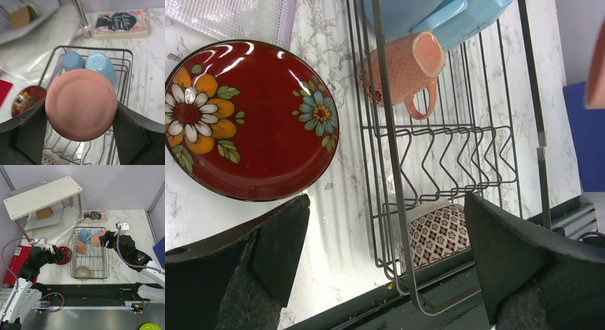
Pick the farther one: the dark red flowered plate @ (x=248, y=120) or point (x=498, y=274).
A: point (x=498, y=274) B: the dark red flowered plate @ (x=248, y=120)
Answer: B
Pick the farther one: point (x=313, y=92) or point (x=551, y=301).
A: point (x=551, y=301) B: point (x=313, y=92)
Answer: B
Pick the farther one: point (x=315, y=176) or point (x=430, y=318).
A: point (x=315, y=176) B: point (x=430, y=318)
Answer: B
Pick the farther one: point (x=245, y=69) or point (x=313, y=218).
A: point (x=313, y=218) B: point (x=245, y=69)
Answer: A
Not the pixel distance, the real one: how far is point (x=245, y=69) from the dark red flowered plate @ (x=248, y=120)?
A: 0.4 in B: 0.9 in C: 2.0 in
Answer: C
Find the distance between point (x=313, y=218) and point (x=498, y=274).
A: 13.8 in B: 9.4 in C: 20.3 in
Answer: B
